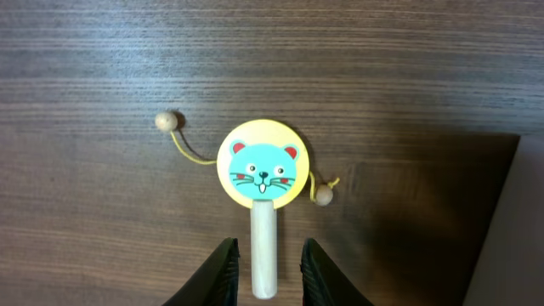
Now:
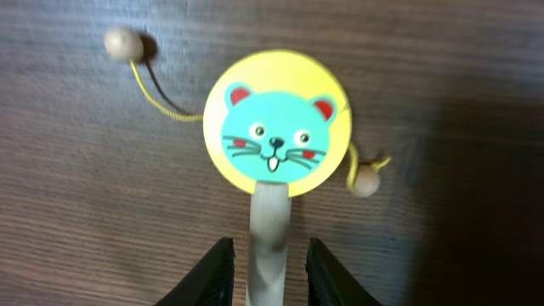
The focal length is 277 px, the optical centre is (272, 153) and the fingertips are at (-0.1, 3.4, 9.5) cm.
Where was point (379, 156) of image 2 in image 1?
[332, 178]
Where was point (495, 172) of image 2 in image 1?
[410, 182]
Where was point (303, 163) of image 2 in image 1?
[281, 186]
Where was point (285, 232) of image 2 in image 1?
[273, 233]
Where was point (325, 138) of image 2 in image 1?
[294, 169]
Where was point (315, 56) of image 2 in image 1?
[284, 119]
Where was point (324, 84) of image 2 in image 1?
[289, 137]
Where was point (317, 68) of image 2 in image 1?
[284, 127]
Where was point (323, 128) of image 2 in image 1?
[291, 164]
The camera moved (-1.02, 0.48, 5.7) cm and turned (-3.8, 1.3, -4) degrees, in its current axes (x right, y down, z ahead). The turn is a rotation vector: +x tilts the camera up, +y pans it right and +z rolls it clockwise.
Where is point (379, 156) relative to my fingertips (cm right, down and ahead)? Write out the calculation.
Same point in image 1: (332, 178)
Lens distortion: small
Corrected for the turn = (332, 178) rotated by (3.8, -1.3, 4) degrees = (324, 163)
Disparity in x = 324 − 379 = -55 px
Pixels from centre = 324 − 272 = 52 px
Depth = (focal length × move right − pixels from centre × move ahead) / disparity = (277 × (-1.02) − 52 × 5.7) / (-55) = (-282.54 − 296.4) / (-55) = -578.94 / (-55) = 10.5 cm
Right of the camera = (x − centre x) × depth / focal length = (379 − 272) × 10.5 / 277 = 4.1 cm
Down from the camera = (y − centre y) × depth / focal length = (156 − 153) × 10.5 / 277 = 0.1 cm
From the fingertips = (right, down, depth) − fingertips = (4.1, 0.1, 10.5) − (-0.1, 3.4, 9.5) = (4.2, -3.3, 1.0) cm
Is that point where the fingertips would close? no
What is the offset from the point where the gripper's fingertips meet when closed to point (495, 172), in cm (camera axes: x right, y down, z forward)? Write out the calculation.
Same point in image 1: (410, 182)
Lens distortion: small
Corrected for the turn = (410, 182) rotated by (3.8, -1.3, 4) degrees = (400, 172)
Disparity in x = 400 − 495 = -95 px
Pixels from centre = 400 − 272 = 128 px
Depth = (focal length × move right − pixels from centre × move ahead) / disparity = (277 × (-1.02) − 128 × 5.7) / (-95) = (-282.54 − 729.6) / (-95) = -1012.14 / (-95) = 10.7 cm
Right of the camera = (x − centre x) × depth / focal length = (495 − 272) × 10.7 / 277 = 8.6 cm
Down from the camera = (y − centre y) × depth / focal length = (172 − 153) × 10.7 / 277 = 0.7 cm
From the fingertips = (right, down, depth) − fingertips = (8.6, 0.7, 10.7) − (-0.1, 3.4, 9.5) = (8.7, -2.7, 1.2) cm
Is that point where the fingertips would close? no
